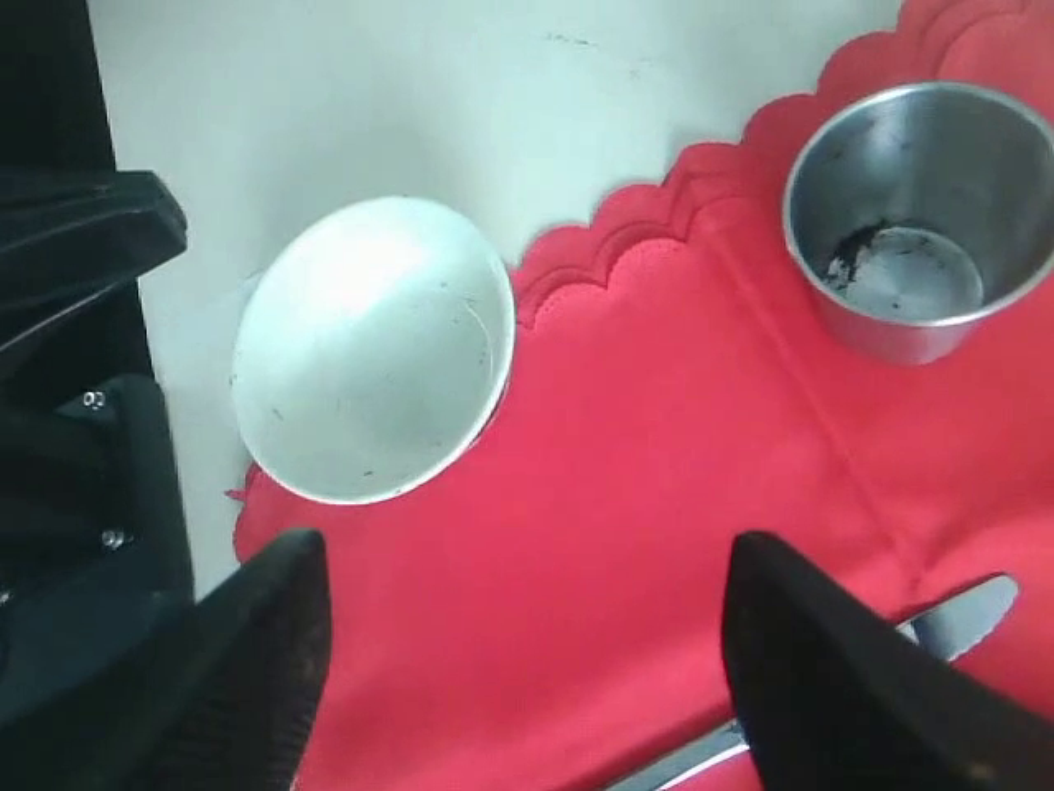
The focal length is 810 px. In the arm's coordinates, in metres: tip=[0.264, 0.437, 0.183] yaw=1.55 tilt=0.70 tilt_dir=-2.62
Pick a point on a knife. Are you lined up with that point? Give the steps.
Knife: pixel (964, 618)
Going straight down, the gripper lands at: (726, 573)
Offset right in the image ~ 0.075 m
Offset up in the image ~ -0.011 m
Image right, in the arm's axes = (cos(yaw), sin(yaw)) = (cos(1.55), sin(1.55)) = (0.021, 1.000)
Image up, in the arm's axes = (-sin(yaw), cos(yaw)) = (-1.000, 0.021)
Move = offset right * image right + offset up * image up = 0.075 * (0.021, 1.000) + (-0.011) * (-1.000, 0.021) = (0.013, 0.075) m
Target = tip + move = (0.264, 0.437) + (0.013, 0.075) = (0.277, 0.512) m
Distance to move = sqrt(0.013**2 + 0.075**2) = 0.076 m
Lined up (within 0.02 m)? 0.076 >= 0.02, so no
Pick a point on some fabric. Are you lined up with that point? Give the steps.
Fabric: pixel (529, 602)
Going straight down, the gripper lands at: (726, 573)
Offset right in the image ~ -0.076 m
Offset up in the image ~ -0.013 m
Image right, in the arm's axes = (cos(yaw), sin(yaw)) = (cos(1.55), sin(1.55)) = (0.021, 1.000)
Image up, in the arm's axes = (-sin(yaw), cos(yaw)) = (-1.000, 0.021)
Move = offset right * image right + offset up * image up = -0.076 * (0.021, 1.000) + (-0.013) * (-1.000, 0.021) = (0.011, -0.076) m
Target = tip + move = (0.264, 0.437) + (0.011, -0.076) = (0.275, 0.361) m
Distance to move = sqrt(0.011**2 + (-0.076)**2) = 0.077 m
Lined up (within 0.02 m)? 0.077 >= 0.02, so no
